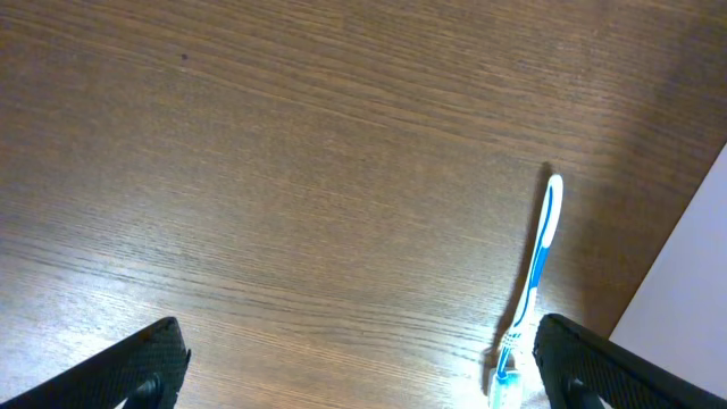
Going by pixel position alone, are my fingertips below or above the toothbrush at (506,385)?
The fingertips appear above the toothbrush at (506,385) in the photo.
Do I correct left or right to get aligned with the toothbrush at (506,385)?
Right, I think.
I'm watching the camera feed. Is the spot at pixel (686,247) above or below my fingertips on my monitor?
The spot at pixel (686,247) appears above the fingertips in the picture.
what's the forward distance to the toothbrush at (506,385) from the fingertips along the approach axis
Roughly 12.1 cm ahead of the tips.
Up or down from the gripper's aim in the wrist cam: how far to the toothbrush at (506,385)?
17.6 cm down.
